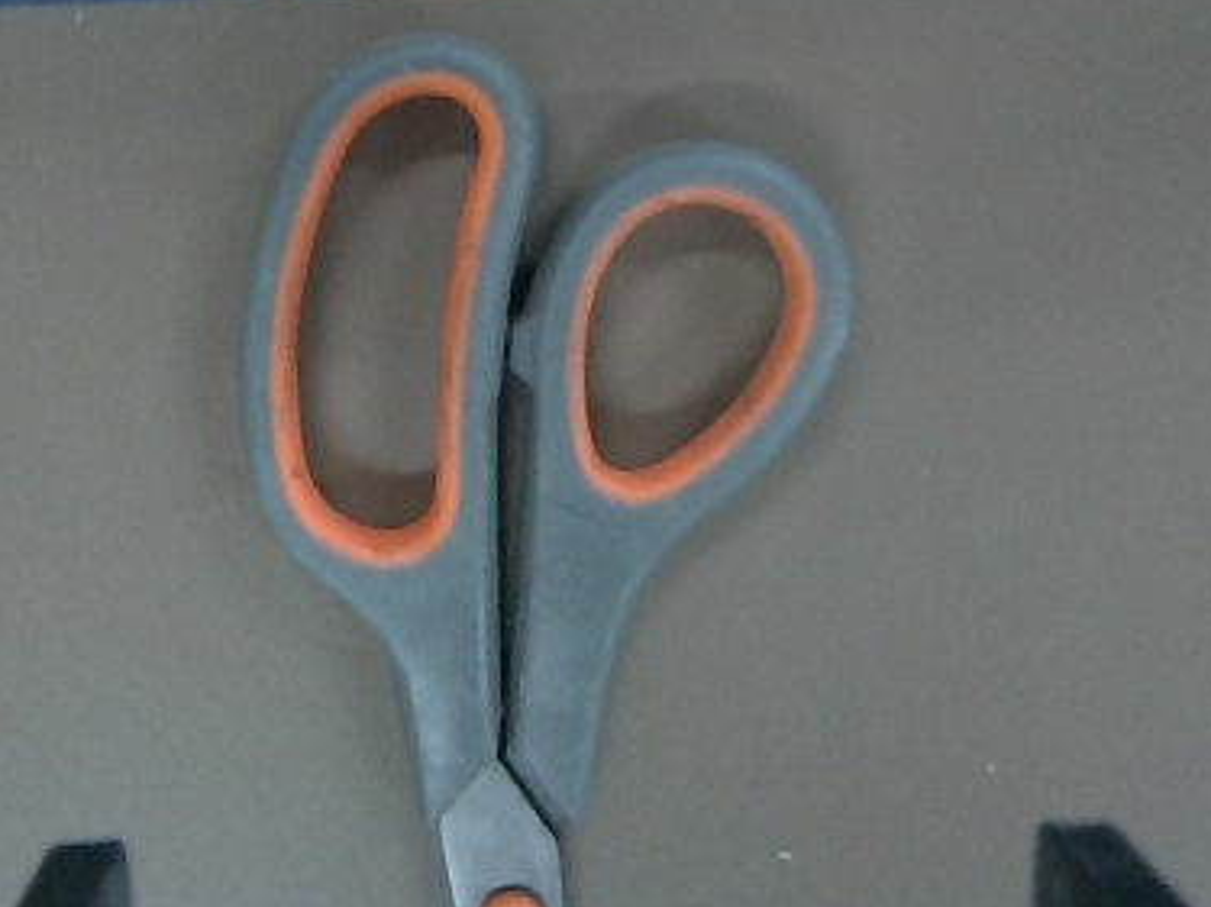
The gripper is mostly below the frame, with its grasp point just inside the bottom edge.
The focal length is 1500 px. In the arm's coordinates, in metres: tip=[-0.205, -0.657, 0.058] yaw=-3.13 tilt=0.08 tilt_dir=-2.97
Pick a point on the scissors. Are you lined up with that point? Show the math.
Scissors: pixel (508, 753)
Going straight down, the gripper lands at: (529, 724)
Gap right in the image ≈ -0.003 m
Gap up in the image ≈ -0.005 m
Image right, in the arm's axes = (cos(yaw), sin(yaw)) = (cos(-3.13), sin(-3.13)) = (-1.000, -0.012)
Image up, in the arm's axes = (-sin(yaw), cos(yaw)) = (0.012, -1.000)
Move = gap right × image right + gap up × image up = -0.003 × (-1.000, -0.012) + (-0.005) × (0.012, -1.000) = (0.003, 0.005) m
Target = tip + move = (-0.205, -0.657) + (0.003, 0.005) = (-0.202, -0.652) m
Length of the move = √(0.003² + 0.005²) = 0.006 m
Lined up (within 0.02 m)? 0.006 < 0.02, so yes
